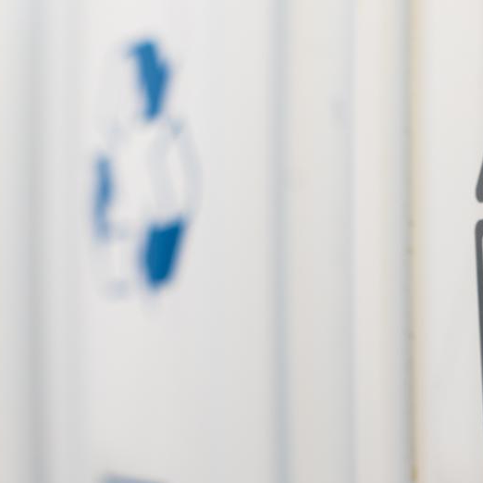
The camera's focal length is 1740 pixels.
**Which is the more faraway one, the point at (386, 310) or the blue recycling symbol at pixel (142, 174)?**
It would be the blue recycling symbol at pixel (142, 174).

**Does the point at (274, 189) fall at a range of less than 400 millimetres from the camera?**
no

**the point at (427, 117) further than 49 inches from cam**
no

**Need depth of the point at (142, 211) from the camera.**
It's roughly 62.6 centimetres from the lens.

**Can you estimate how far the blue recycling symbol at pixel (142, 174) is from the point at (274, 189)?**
Around 7.9 centimetres.

